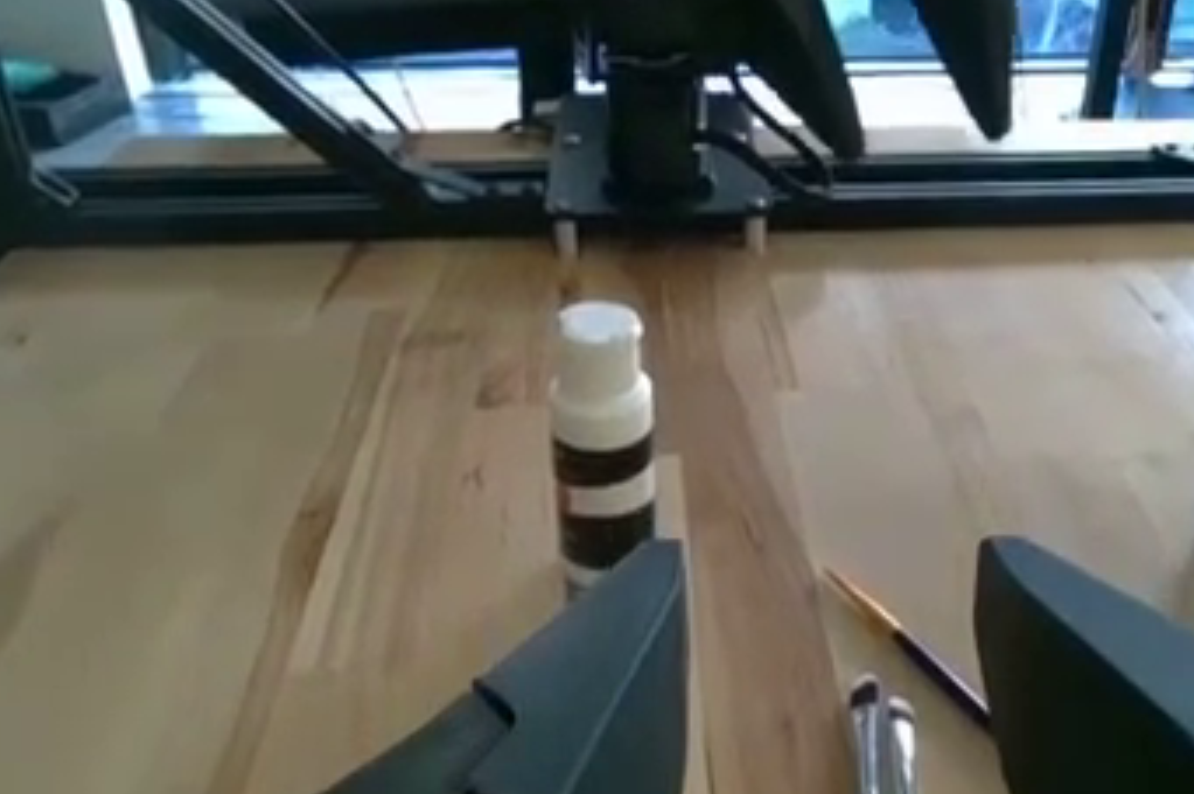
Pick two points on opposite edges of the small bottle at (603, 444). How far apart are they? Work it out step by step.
True span ~ 3.0 cm
Edges: (556, 447), (650, 443)
Span in pixels = sqrt((650 - 556)**2 + (447 - 443)**2) = 94 px
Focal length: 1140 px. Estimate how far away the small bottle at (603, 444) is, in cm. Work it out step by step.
Distance = focal length * true span / span in pixels = 1140 * 3.0 / 94 = 36.4 cm
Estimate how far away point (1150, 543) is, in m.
0.424
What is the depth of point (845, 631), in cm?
38.3
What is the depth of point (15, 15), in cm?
318.0
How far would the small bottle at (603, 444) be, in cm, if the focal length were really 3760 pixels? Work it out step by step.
Distance = focal length * true span / span in pixels = 3760 * 3.0 / 94 = 120.0 cm
